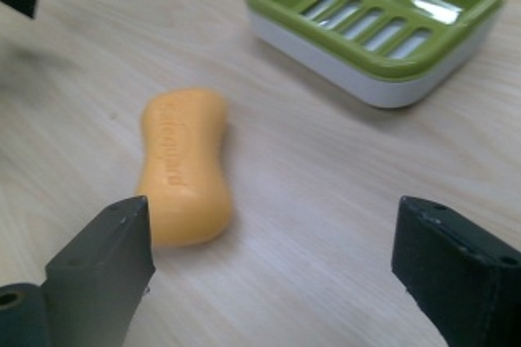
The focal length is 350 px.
**Question:** Determine the physical width of the orange soap bar.
**Answer:** 3.7 cm

**Question:** i need the depth for the orange soap bar
**Answer:** 16.1 cm

**Question:** How far does the camera sit from the green rectangular plastic soap dish?
**Answer:** 21.1 cm

